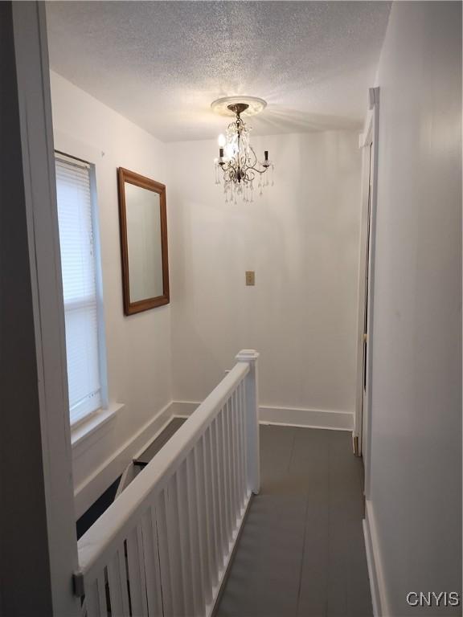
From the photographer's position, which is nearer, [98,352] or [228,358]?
[98,352]

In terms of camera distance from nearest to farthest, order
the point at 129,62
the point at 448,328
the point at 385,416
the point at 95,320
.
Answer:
the point at 448,328 < the point at 385,416 < the point at 129,62 < the point at 95,320

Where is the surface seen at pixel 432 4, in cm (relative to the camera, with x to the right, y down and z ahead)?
(46, -69, 97)

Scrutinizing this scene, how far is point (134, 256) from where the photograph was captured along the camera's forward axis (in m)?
3.09

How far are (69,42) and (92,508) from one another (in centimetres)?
244

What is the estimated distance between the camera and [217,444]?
186 centimetres

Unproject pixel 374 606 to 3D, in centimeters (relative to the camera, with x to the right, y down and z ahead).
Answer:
(58, 120, 172)

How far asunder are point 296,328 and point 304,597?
2077 millimetres

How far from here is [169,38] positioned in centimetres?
182

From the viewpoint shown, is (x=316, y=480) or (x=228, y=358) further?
(x=228, y=358)

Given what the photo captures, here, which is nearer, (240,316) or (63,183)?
(63,183)

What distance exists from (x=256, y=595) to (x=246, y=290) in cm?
229

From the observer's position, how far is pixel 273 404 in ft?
12.2

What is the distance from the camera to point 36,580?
2.48 feet

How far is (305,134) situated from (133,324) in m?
1.99

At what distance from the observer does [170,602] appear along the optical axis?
4.45 feet

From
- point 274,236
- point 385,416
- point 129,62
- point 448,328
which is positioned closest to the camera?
point 448,328

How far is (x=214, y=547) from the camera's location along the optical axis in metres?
1.82

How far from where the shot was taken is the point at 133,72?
2182 mm

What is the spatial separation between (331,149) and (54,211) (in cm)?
302

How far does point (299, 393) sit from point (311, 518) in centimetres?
136

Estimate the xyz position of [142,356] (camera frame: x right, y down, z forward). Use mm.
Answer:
(-684, 368, 3301)

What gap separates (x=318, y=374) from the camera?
360cm
